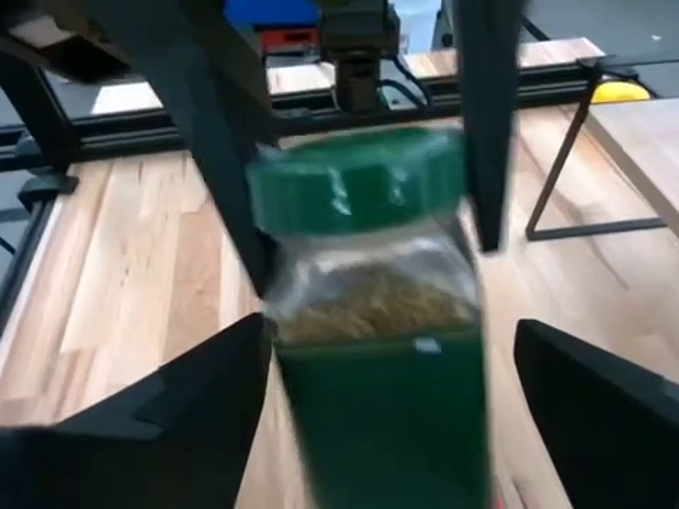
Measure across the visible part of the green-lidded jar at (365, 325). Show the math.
Real span ≈ 4.0 cm
Opposite edges: (274, 335), (479, 314)
Span in the image = √((479 - 274)² + (335 - 314)²) = 206 px
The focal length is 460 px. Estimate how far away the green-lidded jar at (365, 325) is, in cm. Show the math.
Distance = focal length · real span / span in the image = 460 · 4.0 / 206 = 8.9 cm
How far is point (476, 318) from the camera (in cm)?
8.6
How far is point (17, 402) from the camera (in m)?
0.347
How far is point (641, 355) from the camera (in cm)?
35.9
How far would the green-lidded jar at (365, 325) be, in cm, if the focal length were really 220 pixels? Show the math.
Distance = focal length · real span / span in the image = 220 · 4.0 / 206 = 4.3 cm
